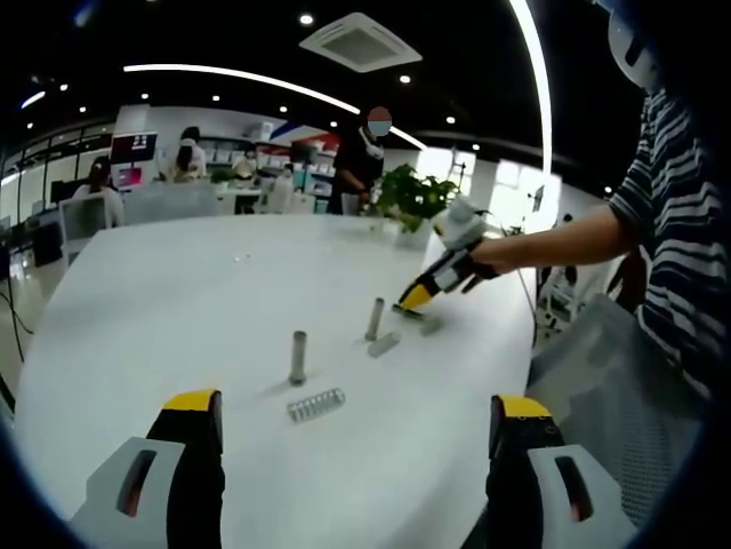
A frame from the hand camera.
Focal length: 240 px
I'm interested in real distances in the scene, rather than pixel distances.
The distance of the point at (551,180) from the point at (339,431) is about 5386 mm.
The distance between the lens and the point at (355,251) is 742 mm.
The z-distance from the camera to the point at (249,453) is 136 mm.
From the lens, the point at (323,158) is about 4799 mm away.
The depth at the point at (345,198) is 1526 mm.
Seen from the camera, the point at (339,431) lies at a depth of 177 mm.
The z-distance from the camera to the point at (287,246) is 653 mm.
